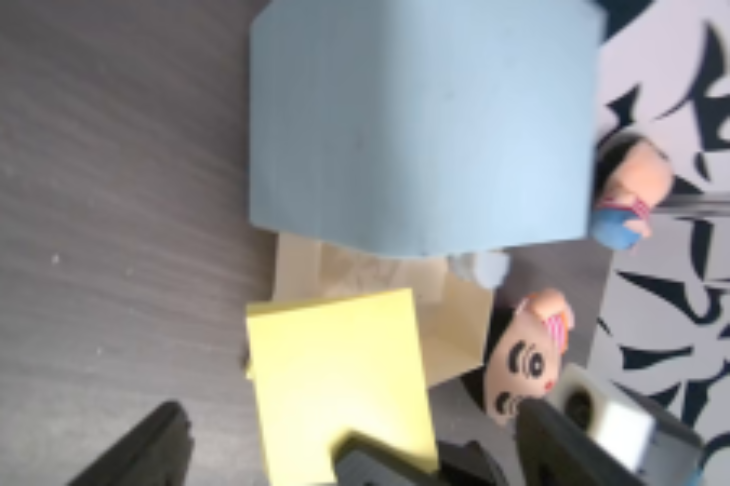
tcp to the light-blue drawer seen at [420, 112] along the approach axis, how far Around 70 mm forward.
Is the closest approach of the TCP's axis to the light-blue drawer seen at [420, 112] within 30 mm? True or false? false
